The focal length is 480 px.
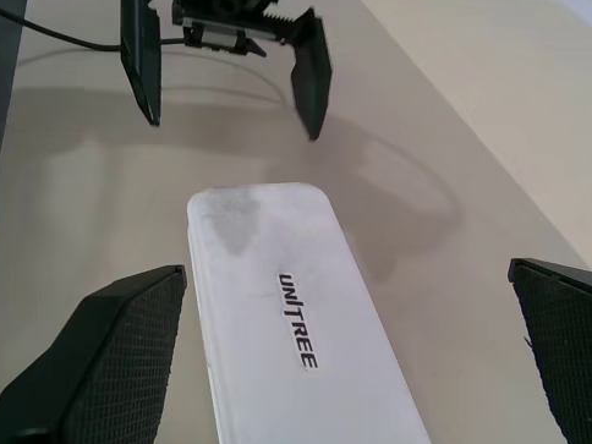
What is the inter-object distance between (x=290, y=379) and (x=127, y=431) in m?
0.174

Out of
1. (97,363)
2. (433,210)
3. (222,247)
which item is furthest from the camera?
(433,210)

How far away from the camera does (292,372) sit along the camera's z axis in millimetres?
239

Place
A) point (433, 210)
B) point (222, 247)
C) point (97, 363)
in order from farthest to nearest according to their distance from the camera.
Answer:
point (433, 210), point (222, 247), point (97, 363)

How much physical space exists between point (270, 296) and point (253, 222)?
0.183 ft

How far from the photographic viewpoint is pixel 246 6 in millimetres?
276

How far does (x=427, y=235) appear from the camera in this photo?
336 mm

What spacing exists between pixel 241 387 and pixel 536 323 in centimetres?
16.9

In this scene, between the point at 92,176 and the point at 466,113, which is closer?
the point at 92,176

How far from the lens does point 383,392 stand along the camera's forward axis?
0.234 metres

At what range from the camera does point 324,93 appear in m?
0.272

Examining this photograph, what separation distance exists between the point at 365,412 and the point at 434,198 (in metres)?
0.195

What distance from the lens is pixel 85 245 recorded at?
0.937 ft

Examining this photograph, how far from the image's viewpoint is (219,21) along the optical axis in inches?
11.09

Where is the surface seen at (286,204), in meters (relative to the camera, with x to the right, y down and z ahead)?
(-0.006, -0.011, 0.314)

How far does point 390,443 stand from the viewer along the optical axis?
217mm

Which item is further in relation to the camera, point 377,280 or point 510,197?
point 510,197

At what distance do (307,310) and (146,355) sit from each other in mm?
190

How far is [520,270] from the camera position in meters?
0.097

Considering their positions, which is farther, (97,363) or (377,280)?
(377,280)

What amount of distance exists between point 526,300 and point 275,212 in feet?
0.738

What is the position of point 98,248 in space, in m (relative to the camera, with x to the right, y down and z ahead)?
(-0.116, 0.016, 0.285)

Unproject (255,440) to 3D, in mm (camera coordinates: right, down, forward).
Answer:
(-19, 99, 213)
